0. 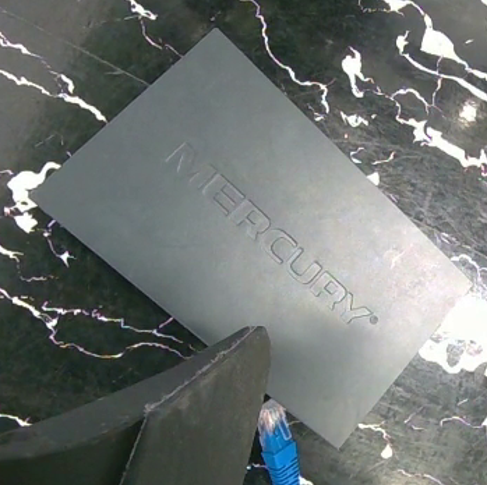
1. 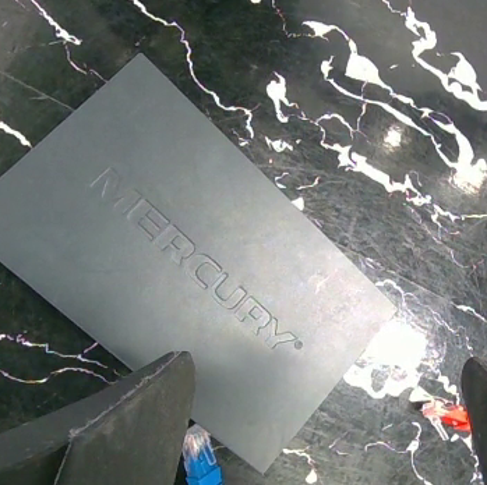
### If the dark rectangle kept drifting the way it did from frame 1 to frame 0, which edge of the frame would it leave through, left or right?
right

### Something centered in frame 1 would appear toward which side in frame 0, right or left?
right

